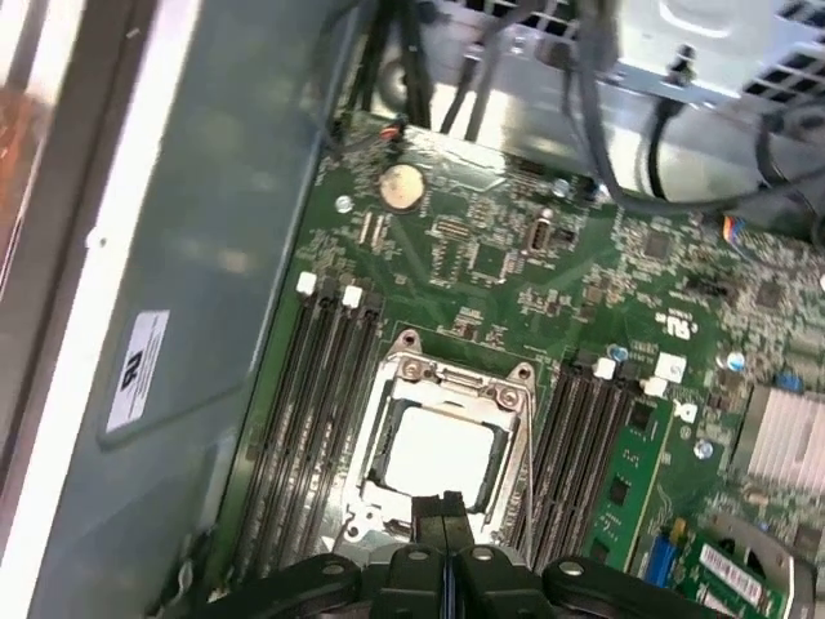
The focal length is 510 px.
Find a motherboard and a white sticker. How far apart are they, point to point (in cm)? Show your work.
Motherboard: at (513, 342), depth ~ 23.9 cm
White sticker: at (150, 323), depth ~ 12.7 cm
Difference across the image ~ 11.4 cm
Depth difference = 23.9 - 12.7 = 11.2 cm
Total distance = sqrt(difference across the image**2 + depth difference**2) = sqrt(11.4**2 + 11.2**2) = 16.0 cm
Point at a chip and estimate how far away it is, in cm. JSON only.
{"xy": [658, 245], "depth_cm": 23.9}
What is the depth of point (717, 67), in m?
0.16
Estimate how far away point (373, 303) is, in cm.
22.0
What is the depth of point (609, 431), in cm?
23.5
